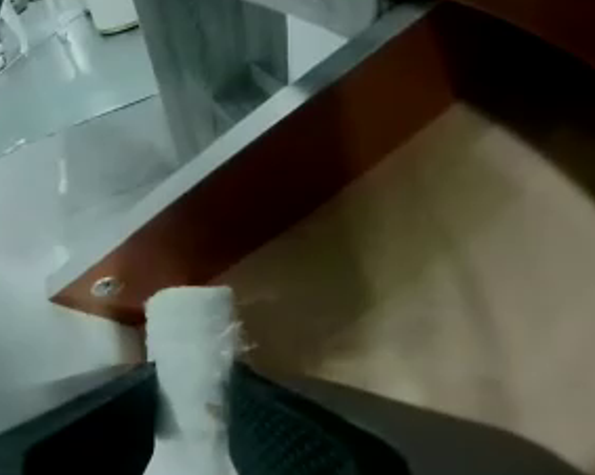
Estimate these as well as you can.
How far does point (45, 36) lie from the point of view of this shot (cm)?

Roughly 115.6 centimetres

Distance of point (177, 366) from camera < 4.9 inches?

Yes

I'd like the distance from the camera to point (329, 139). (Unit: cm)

Roughly 11.4 centimetres

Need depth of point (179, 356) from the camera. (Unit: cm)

Roughly 9.8 centimetres

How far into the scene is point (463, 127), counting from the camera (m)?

Roughly 0.135 metres

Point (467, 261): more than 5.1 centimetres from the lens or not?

Yes

